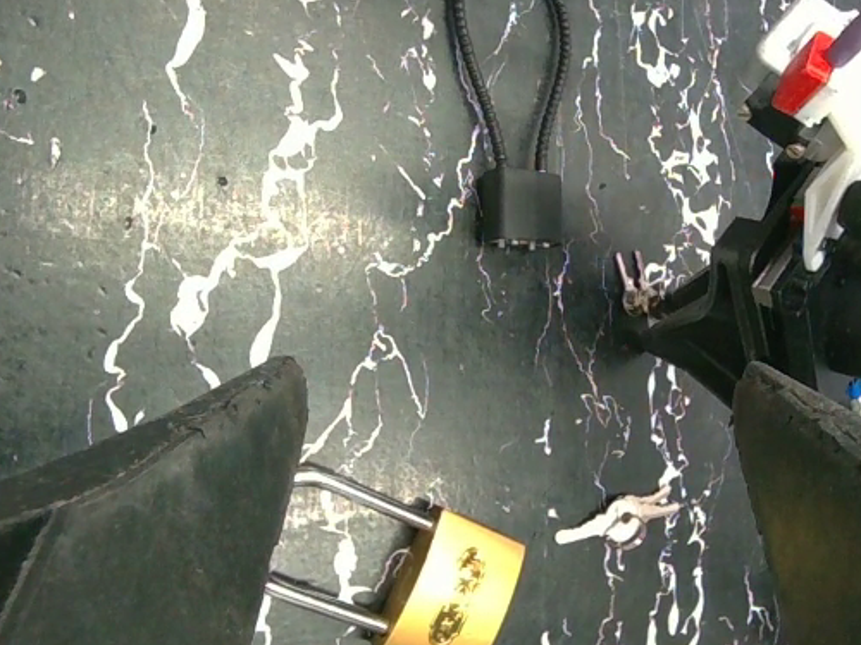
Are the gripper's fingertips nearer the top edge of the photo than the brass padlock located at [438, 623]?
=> yes
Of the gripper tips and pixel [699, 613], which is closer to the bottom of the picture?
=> pixel [699, 613]
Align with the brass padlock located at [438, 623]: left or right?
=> left
